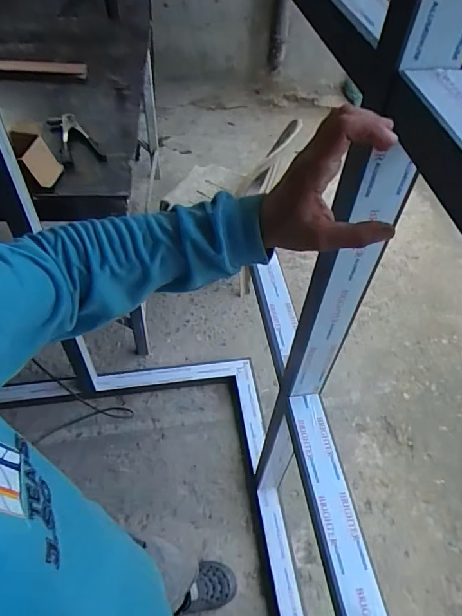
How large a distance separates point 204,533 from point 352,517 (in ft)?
2.438

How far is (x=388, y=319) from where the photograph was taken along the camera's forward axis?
6.387 feet

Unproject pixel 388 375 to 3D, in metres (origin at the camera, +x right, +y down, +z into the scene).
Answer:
(0.635, 0.273, 1.746)

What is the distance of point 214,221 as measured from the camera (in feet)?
1.318

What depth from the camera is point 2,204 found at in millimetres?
1147

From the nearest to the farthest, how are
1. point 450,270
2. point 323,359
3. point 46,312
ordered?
point 46,312 < point 323,359 < point 450,270

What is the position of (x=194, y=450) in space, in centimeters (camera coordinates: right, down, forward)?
(-13.1, 50.6, 153.8)

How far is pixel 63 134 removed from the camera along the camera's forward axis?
52.26 inches

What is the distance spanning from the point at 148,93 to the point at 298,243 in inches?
81.09

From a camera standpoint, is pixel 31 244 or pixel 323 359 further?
pixel 323 359

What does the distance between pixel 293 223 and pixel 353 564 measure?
630mm

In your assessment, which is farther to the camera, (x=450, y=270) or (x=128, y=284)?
(x=450, y=270)

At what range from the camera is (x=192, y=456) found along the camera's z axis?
59.99 inches

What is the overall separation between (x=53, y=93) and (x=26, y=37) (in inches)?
17.52

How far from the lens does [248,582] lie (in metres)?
1.295

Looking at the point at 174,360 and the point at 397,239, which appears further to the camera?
the point at 397,239

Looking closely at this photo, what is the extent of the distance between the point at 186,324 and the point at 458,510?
1209mm

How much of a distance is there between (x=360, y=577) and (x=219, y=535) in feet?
2.449

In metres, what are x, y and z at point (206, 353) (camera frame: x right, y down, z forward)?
(-0.104, 0.192, 1.821)

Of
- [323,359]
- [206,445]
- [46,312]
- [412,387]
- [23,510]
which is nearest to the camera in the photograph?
[23,510]

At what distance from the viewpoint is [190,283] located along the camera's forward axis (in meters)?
0.459

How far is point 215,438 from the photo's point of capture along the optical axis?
157.1cm

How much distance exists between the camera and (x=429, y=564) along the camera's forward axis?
1327mm
